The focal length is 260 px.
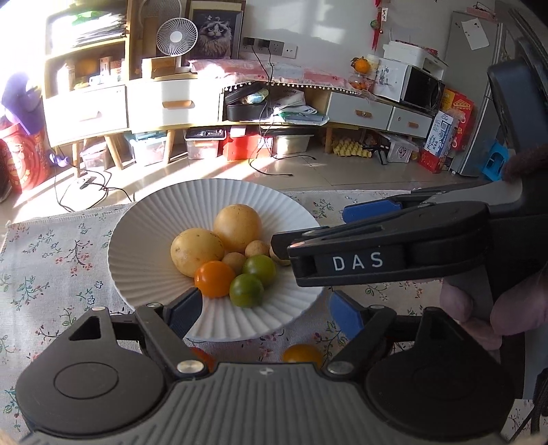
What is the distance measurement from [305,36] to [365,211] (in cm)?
139.9

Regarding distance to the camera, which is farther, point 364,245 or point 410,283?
point 410,283

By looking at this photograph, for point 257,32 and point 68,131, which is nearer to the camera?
point 68,131

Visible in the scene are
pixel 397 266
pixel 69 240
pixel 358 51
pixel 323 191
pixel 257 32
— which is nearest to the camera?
pixel 397 266

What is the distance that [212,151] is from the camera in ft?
3.708

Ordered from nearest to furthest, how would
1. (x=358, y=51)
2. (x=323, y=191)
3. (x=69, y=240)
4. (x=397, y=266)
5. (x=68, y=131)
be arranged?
(x=397, y=266), (x=69, y=240), (x=323, y=191), (x=68, y=131), (x=358, y=51)

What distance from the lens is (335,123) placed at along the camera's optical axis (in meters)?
1.210

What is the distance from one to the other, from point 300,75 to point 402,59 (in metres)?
0.724

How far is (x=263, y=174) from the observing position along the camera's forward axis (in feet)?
3.590

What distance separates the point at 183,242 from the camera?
0.722ft

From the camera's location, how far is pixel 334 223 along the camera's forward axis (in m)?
0.340

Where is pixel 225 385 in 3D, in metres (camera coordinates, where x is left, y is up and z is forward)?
(0.009, -0.034, 0.050)

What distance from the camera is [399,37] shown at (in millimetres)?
1158

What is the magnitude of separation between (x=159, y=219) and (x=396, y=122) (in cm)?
155.9

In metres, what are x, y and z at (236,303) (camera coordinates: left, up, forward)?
(0.022, -0.053, 0.191)

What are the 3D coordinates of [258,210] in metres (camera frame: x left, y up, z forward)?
(0.009, 0.028, 0.296)

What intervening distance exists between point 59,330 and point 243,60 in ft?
3.917

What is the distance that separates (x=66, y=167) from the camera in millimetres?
889

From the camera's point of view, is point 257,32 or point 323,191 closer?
point 323,191

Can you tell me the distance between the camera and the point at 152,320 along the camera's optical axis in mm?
89

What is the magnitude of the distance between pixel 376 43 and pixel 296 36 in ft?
1.841

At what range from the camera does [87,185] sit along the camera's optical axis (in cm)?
87.6
